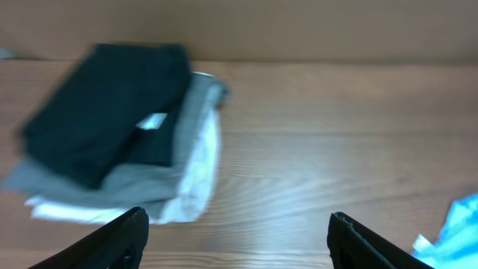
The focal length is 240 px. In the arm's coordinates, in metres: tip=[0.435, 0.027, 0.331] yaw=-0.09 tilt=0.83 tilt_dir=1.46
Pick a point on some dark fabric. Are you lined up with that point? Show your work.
Dark fabric: pixel (127, 84)
Where the gripper would land if it went straight down: (234, 228)
Offset right in the image ≈ -0.152 m
Offset up in the image ≈ 0.181 m
Image right, in the arm's axes = (cos(yaw), sin(yaw)) = (cos(-0.09), sin(-0.09)) = (0.996, -0.090)
Image up, in the arm's axes = (-sin(yaw), cos(yaw)) = (0.090, 0.996)
Move = offset right · image right + offset up · image up = -0.152 · (0.996, -0.090) + 0.181 · (0.090, 0.996) = (-0.135, 0.194) m
Goal = tip + move = (0.435, 0.027) + (-0.135, 0.194) = (0.300, 0.221) m
Distance to move = √((-0.135)² + 0.194²) = 0.236 m
Lined up (within 0.02 m)? 0.236 ≥ 0.02, so no
